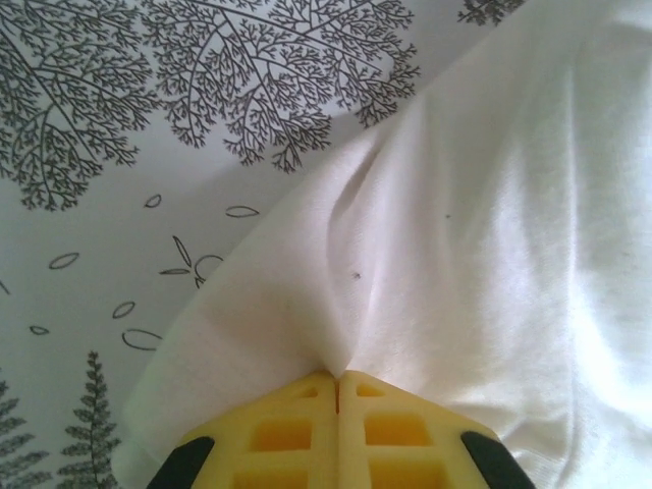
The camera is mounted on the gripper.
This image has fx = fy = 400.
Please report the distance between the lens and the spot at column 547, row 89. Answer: Around 0.117 metres.
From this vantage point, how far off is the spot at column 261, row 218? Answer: The camera is 0.096 metres from the spot at column 261, row 218.
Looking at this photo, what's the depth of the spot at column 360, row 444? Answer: The depth is 0.062 metres.
